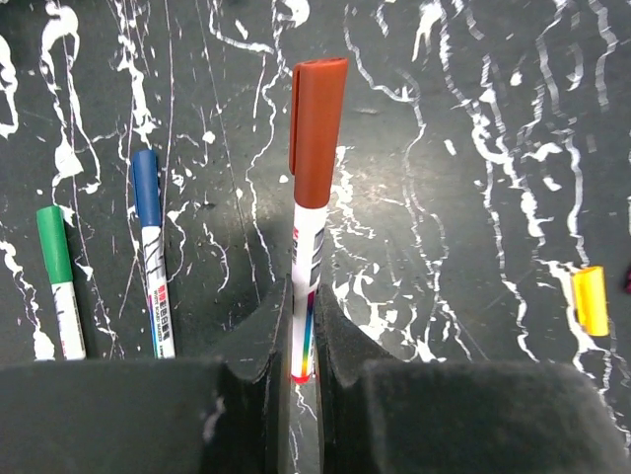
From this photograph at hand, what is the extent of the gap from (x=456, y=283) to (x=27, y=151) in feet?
0.85

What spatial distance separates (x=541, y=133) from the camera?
9.31 inches

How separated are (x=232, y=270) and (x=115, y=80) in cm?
12.5

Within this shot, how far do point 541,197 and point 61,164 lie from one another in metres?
0.28

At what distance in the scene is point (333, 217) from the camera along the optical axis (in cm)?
22.8

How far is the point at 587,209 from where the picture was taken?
240 millimetres

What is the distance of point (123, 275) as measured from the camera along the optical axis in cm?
22.0

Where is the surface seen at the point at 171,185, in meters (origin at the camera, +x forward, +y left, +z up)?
(0.220, 0.078, 0.031)

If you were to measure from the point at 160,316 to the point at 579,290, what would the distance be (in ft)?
0.82

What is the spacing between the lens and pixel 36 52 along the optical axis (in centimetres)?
21.2

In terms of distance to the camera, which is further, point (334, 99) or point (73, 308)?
point (73, 308)

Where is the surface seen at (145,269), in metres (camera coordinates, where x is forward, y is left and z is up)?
(0.220, 0.093, -0.017)

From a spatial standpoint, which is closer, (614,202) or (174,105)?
(174,105)

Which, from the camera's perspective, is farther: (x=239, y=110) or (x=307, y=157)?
(x=239, y=110)

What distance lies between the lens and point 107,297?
0.22m

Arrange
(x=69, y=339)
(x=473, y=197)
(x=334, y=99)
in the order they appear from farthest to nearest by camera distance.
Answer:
(x=473, y=197) > (x=69, y=339) > (x=334, y=99)

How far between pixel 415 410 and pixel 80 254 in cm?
23.0

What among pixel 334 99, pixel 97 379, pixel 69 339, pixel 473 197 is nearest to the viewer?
pixel 97 379

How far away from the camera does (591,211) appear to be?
240 millimetres

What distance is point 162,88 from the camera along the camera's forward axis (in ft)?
0.72

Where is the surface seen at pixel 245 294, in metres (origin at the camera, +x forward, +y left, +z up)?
(0.225, 0.036, -0.032)

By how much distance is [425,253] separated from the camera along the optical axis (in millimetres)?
233

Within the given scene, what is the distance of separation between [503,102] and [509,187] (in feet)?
0.17
